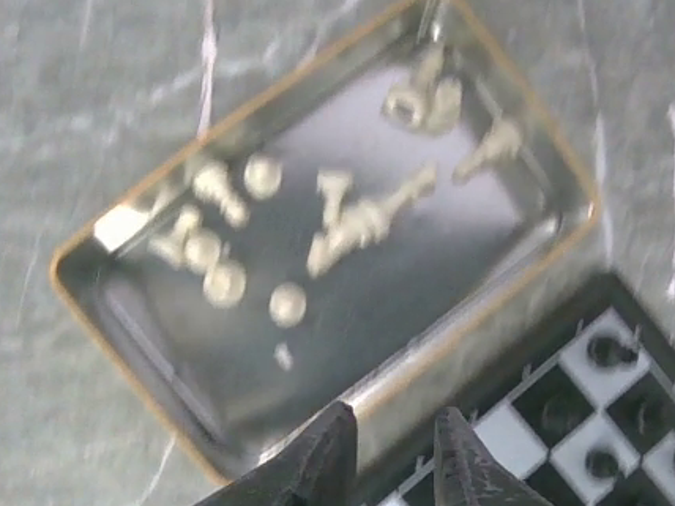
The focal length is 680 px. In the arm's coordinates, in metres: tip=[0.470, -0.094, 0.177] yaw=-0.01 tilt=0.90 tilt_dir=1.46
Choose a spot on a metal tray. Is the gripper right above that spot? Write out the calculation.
Metal tray: at (235, 377)
Spot straight below the gripper: (363, 376)
Error right in the image ≈ -0.058 m
Error up in the image ≈ -0.001 m
Image right, in the arm's axes = (cos(yaw), sin(yaw)) = (cos(-0.01), sin(-0.01)) = (1.000, -0.010)
Image up, in the arm's axes = (-sin(yaw), cos(yaw)) = (0.010, 1.000)
Move = error right × image right + error up × image up = -0.058 × (1.000, -0.010) + (-0.001) × (0.010, 1.000) = (-0.058, 0.000) m
Goal = tip + move = (0.470, -0.094) + (-0.058, 0.000) = (0.412, -0.094) m
Length of the move = √((-0.058)² + 0.000²) = 0.058 m
Lined up (within 0.02 m)? 0.058 ≥ 0.02, so no
